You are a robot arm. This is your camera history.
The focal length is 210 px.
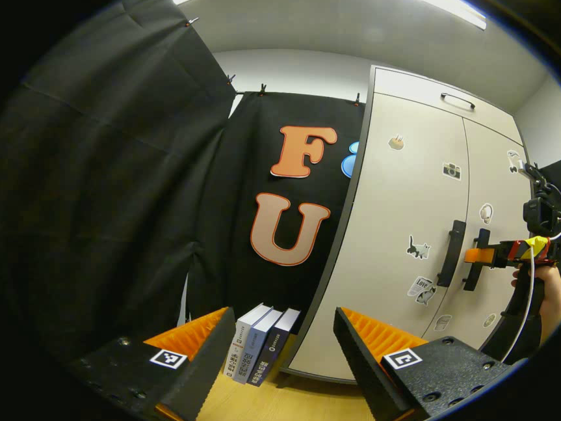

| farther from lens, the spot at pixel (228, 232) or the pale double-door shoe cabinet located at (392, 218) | the spot at pixel (228, 232) |
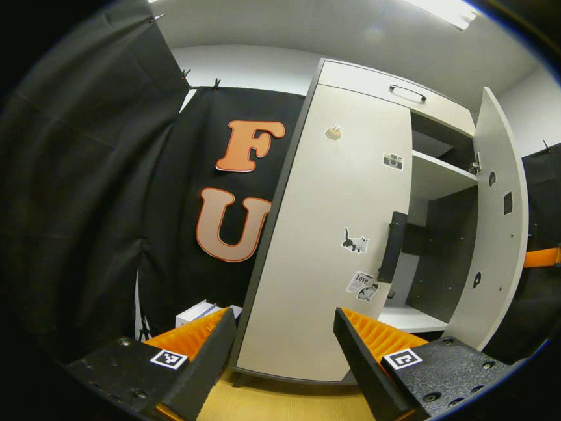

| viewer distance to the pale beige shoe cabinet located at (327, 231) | 379 mm |
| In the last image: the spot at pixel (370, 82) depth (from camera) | 435 mm |
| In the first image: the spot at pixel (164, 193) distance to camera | 700 mm |
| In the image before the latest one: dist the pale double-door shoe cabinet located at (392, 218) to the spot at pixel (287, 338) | 388 mm |
